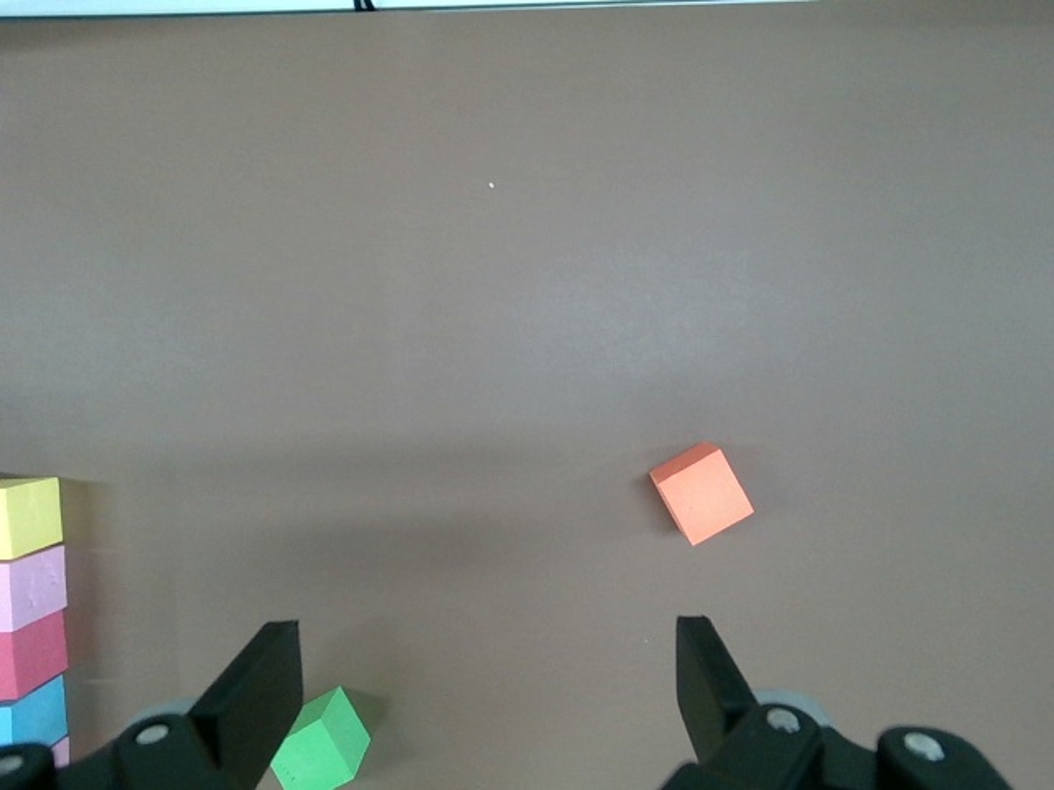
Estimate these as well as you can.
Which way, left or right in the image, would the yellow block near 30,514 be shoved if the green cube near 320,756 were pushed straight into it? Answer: Left.
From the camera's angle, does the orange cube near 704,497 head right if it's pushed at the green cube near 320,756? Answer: No.
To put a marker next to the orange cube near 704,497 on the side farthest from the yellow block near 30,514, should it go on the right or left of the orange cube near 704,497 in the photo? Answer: Right.
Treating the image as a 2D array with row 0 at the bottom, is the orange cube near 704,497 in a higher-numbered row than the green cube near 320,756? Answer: Yes.
